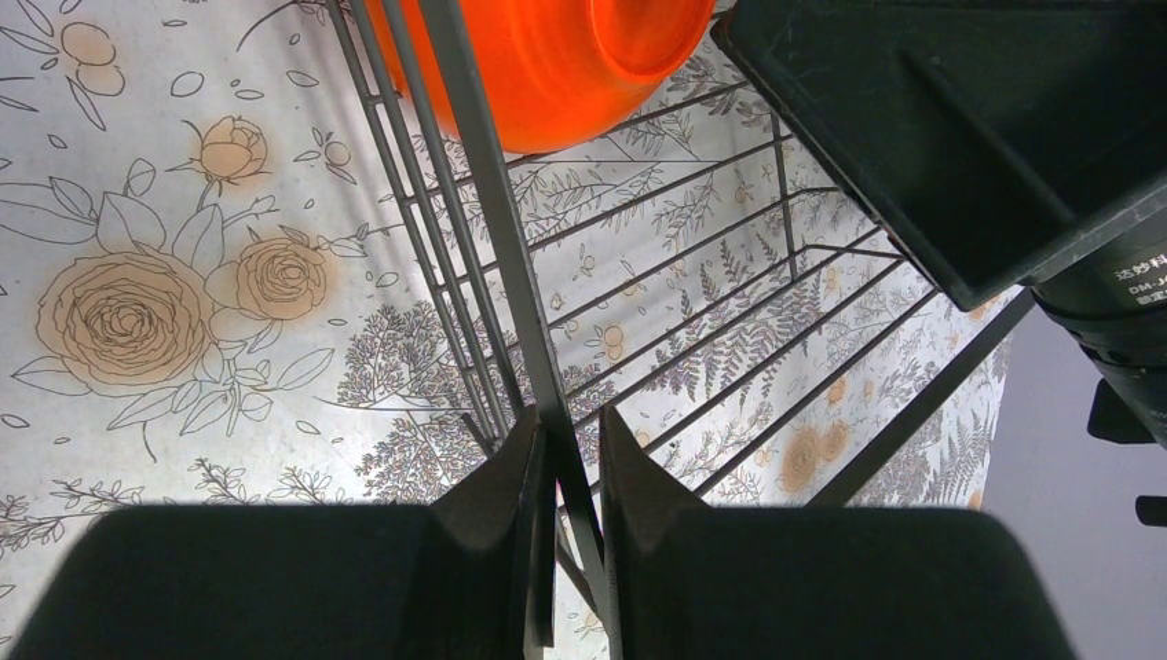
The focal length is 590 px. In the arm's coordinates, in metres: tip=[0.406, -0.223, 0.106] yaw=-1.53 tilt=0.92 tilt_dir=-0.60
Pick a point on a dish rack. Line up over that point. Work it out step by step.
Dish rack: pixel (493, 206)
Where the gripper would land: (425, 350)
Error right in the picture ≈ -0.036 m, after correcting for the viewing angle (in raw pixels, the point is right of the landing spot)
Error up in the picture ≈ 0.049 m
Picture right, in the arm's axes = (cos(yaw), sin(yaw)) = (cos(-1.53), sin(-1.53)) = (0.041, -0.999)
Picture up, in the arm's axes = (-sin(yaw), cos(yaw)) = (0.999, 0.041)
Move = error right × picture right + error up × picture up = -0.036 × (0.041, -0.999) + 0.049 × (0.999, 0.041) = (0.047, 0.038) m
Goal = tip + move = (0.406, -0.223) + (0.047, 0.038) = (0.453, -0.185) m
Distance to move = √(0.047² + 0.038²) = 0.060 m
Lined up before moving (within 0.02 m)? 0.060 ≥ 0.02, so no
